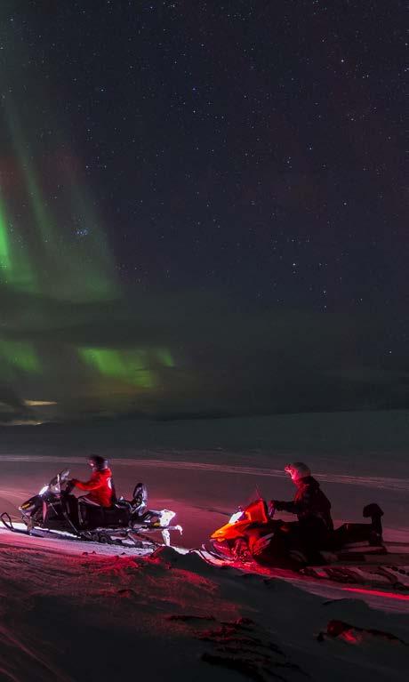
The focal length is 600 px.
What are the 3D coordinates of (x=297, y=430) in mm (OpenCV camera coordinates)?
(7311, 7066, 47062)

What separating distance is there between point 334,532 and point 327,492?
826cm

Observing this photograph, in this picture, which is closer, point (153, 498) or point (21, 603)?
point (21, 603)

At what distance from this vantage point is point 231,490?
14.9 m

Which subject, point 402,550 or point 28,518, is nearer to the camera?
point 402,550

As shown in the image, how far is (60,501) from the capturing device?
850 cm

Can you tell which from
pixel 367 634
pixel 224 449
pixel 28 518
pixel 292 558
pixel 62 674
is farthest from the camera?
pixel 224 449

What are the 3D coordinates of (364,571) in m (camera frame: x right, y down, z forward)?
(1.62, 2.34, 6.09)

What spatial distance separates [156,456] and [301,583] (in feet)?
65.7

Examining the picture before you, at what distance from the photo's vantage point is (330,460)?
22.4 m

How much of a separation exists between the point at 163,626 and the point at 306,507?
10.1 ft

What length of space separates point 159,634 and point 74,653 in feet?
1.68

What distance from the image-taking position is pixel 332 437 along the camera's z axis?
37469 millimetres

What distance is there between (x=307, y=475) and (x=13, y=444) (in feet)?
107

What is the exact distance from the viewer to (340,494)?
1387cm

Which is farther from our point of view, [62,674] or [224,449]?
[224,449]

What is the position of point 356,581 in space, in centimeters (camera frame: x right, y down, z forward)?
(151, 239, 595)

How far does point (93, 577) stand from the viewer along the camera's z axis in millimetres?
4875

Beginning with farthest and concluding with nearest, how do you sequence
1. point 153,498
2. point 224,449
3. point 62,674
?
point 224,449
point 153,498
point 62,674

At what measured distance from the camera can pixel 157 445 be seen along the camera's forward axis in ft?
108

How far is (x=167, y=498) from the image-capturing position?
44.0ft

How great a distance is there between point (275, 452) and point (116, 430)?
35.3 metres

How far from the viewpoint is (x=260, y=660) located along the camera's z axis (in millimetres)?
3256
